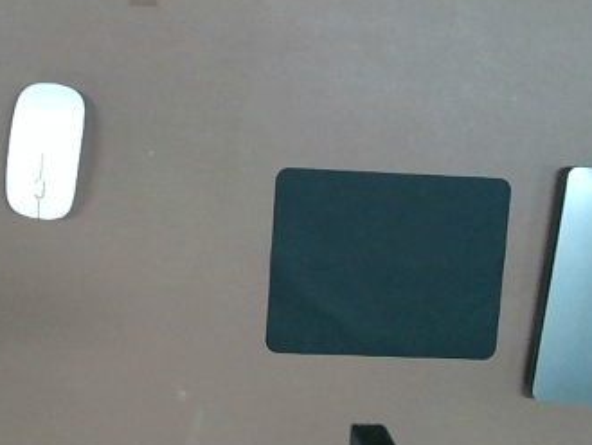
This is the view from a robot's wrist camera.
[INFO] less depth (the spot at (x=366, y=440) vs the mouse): The spot at (x=366, y=440).
